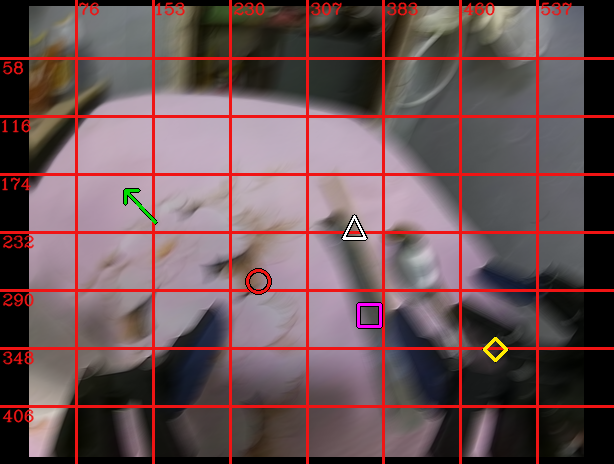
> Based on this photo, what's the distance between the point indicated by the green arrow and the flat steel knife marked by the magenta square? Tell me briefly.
I'd say 0.22 m.
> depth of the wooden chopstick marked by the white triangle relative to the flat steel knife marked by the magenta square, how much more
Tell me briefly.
Roughly 0.05 m.
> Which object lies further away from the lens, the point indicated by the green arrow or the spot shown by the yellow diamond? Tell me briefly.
The point indicated by the green arrow, it's more distant.
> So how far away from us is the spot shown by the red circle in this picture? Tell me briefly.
Approximately 0.15 m.
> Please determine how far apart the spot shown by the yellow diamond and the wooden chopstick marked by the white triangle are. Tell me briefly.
Roughly 0.15 m in a straight line.
